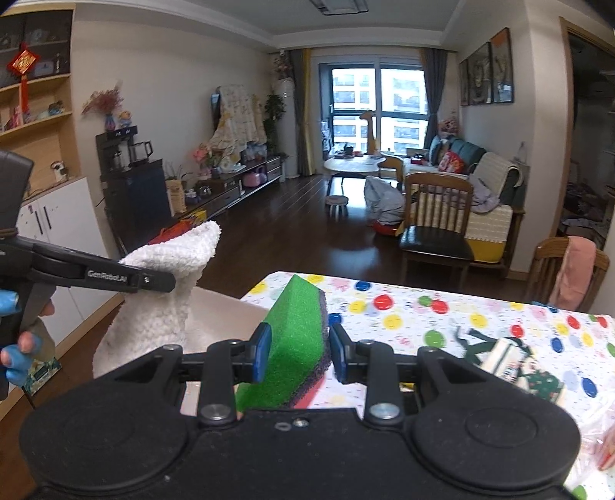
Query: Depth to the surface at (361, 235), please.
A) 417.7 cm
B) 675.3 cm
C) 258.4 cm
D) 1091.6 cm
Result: C) 258.4 cm
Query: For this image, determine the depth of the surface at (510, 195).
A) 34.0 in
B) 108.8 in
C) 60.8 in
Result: C) 60.8 in
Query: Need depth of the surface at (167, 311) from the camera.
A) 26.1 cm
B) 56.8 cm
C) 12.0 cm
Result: A) 26.1 cm
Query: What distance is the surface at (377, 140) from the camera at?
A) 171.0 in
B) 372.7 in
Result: A) 171.0 in
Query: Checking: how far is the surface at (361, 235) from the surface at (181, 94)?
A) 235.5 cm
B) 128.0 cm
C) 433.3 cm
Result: A) 235.5 cm
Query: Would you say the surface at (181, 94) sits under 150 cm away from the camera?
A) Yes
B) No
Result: B) No
